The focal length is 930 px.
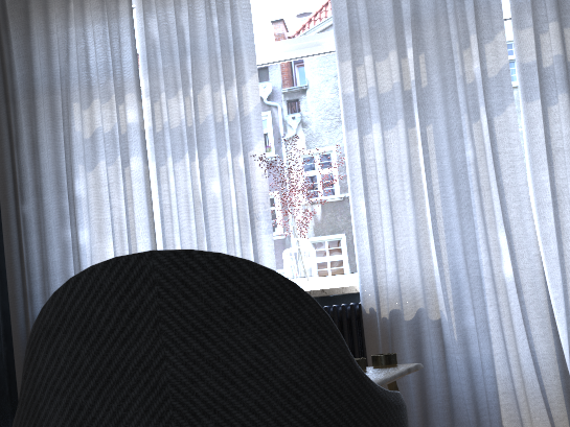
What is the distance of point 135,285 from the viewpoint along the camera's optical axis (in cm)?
119

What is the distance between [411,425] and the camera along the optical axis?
452 cm

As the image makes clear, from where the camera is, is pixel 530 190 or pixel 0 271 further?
pixel 0 271

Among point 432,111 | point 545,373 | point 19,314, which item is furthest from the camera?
point 19,314

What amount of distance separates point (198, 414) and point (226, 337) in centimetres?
11

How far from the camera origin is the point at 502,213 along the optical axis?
14.5 ft

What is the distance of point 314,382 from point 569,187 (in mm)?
3410

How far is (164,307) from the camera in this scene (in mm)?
1187

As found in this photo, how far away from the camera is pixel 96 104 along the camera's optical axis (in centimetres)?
526

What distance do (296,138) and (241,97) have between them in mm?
487

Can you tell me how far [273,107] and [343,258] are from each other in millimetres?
955

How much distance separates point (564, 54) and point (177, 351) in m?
3.65

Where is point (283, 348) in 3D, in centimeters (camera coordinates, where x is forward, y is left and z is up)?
(123, 0, -18)

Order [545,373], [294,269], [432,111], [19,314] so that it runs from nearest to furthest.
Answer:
1. [545,373]
2. [432,111]
3. [294,269]
4. [19,314]

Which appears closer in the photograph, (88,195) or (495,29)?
(495,29)

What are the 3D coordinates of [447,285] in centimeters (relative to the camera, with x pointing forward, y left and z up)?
(447, -79, -35)

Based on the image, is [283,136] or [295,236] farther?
[295,236]

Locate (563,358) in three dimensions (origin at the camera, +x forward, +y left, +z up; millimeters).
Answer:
(4297, -1307, -682)

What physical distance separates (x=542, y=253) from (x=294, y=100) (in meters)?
1.68

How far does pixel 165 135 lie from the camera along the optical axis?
5067 millimetres

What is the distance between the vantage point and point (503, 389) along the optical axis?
4.36 metres

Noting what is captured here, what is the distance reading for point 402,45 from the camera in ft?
15.2

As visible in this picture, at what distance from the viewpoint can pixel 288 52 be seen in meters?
5.27
